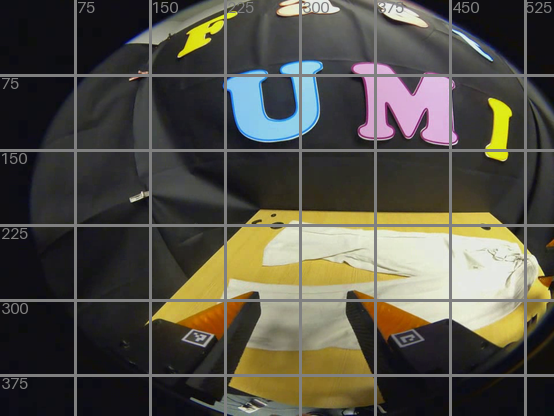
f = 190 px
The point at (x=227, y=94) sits 48 cm from the camera.
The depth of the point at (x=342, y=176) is 56 cm.
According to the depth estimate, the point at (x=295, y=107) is 45 cm from the camera.
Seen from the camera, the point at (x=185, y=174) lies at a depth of 71 cm.
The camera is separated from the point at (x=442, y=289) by 23 cm.
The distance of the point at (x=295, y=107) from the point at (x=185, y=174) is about 53 cm.
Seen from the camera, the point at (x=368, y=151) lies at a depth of 47 cm.
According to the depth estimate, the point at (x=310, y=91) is 41 cm from the camera.
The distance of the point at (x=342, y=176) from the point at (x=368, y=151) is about 13 cm.
